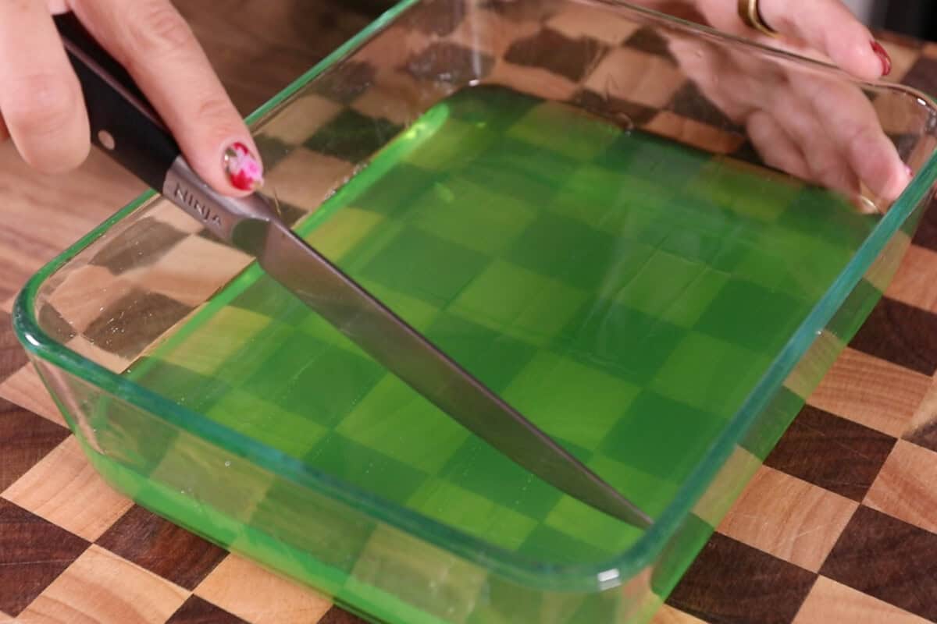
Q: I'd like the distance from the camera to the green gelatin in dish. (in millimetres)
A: 682 millimetres from the camera.
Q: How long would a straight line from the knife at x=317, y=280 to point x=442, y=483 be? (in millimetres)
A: That's roughly 74 millimetres.
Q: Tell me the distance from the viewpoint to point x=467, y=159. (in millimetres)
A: Close to 753 millimetres.
